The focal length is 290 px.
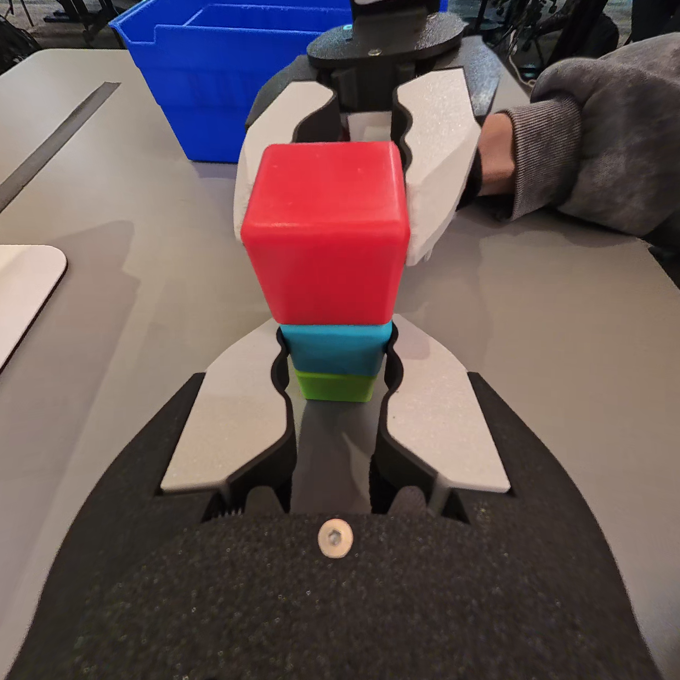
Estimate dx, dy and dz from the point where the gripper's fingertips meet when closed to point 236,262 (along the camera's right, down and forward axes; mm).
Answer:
(-83, -53, 90)

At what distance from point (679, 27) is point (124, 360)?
2.160 m

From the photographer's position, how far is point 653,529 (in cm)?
14.4

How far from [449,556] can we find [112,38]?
4122mm

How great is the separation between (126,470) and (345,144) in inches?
4.00

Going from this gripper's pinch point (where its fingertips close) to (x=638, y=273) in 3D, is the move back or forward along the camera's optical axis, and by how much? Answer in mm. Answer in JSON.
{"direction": "forward", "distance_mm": 90}

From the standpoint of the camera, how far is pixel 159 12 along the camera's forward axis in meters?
0.262

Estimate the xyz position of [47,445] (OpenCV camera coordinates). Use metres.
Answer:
(-0.164, 0.059, 0.160)

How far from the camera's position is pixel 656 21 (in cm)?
134.3

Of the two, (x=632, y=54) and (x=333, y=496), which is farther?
(x=632, y=54)

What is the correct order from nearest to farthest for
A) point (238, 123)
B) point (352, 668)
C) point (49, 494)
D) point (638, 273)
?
point (352, 668) → point (49, 494) → point (638, 273) → point (238, 123)

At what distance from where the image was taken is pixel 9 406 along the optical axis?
0.171m

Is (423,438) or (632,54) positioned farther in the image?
(632,54)

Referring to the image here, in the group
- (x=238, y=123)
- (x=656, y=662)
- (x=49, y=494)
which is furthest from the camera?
(x=238, y=123)

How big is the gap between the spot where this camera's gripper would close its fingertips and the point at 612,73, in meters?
0.269

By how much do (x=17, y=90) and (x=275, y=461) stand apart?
0.647 m

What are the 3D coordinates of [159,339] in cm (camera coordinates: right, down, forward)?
(-12.4, 0.0, 19.6)

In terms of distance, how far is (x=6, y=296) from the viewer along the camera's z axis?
0.679 feet

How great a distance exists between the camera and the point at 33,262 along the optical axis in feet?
0.736

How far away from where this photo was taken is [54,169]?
0.296 m

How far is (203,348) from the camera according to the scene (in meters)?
0.193

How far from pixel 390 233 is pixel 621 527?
193mm

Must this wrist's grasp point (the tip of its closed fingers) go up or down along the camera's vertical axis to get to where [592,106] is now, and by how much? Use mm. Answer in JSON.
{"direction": "up", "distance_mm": 163}

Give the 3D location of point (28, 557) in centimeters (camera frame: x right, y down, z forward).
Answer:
(-14.7, 10.3, 13.4)

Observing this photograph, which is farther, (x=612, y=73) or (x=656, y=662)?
(x=612, y=73)

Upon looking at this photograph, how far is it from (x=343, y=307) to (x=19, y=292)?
26.5 cm

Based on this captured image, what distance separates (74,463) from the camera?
0.155m
